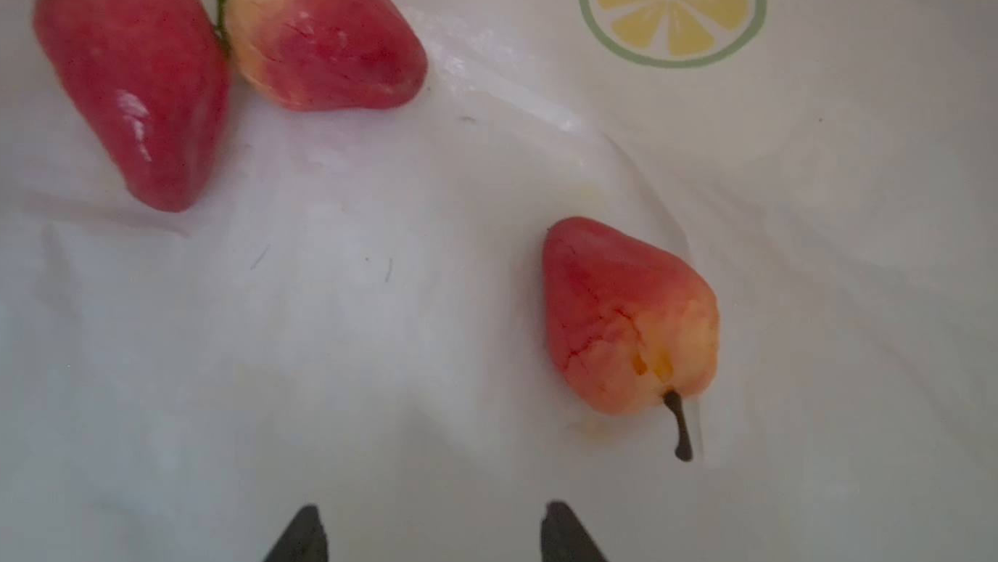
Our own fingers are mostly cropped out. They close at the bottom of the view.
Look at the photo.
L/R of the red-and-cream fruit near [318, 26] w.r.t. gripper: Left
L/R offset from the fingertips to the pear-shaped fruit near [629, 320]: 2.5 inches to the right
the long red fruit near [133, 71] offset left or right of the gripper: 3.2 inches to the left
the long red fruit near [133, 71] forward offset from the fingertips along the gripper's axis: 3.2 inches
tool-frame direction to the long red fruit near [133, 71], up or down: Up
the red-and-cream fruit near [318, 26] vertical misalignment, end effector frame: 3.1 inches up
